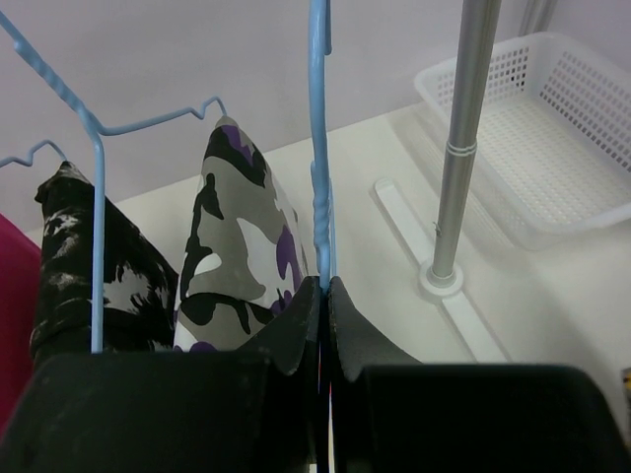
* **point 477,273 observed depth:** 51 cm
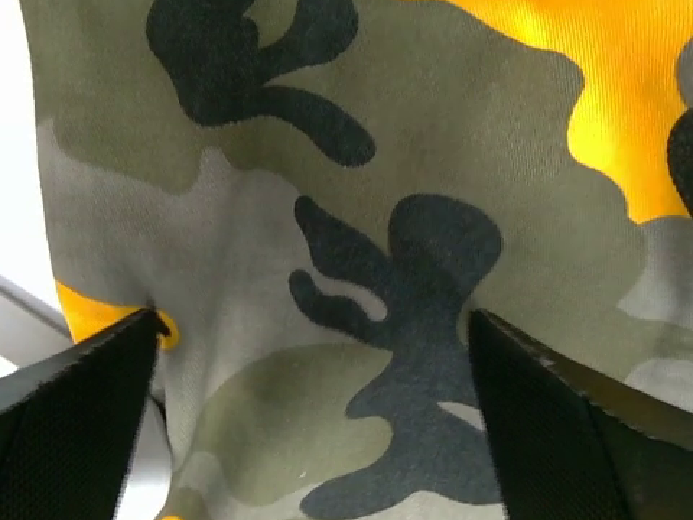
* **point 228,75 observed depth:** 13 cm
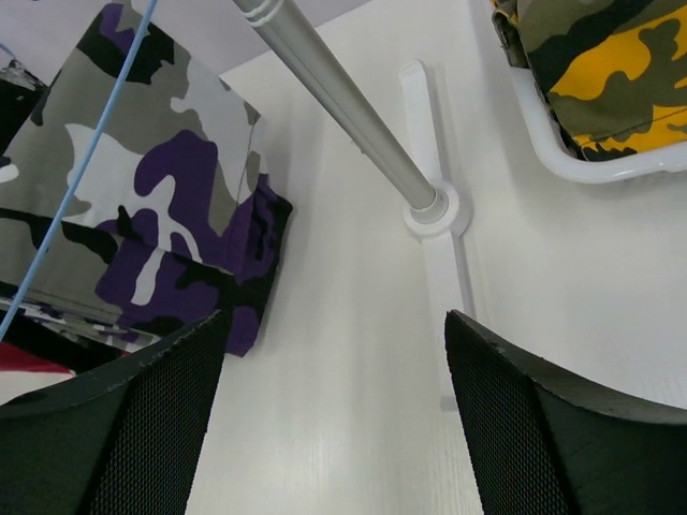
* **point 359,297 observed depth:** 42 cm
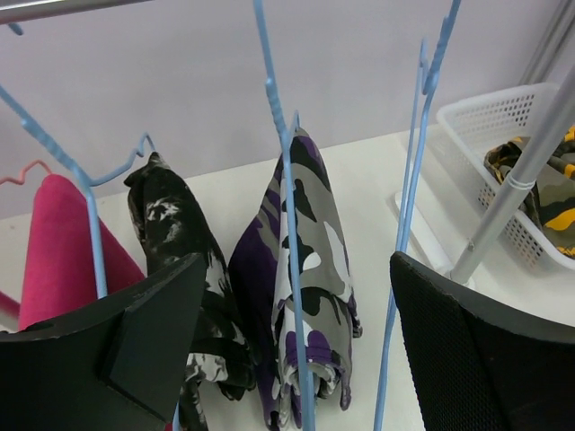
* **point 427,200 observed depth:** 63 cm
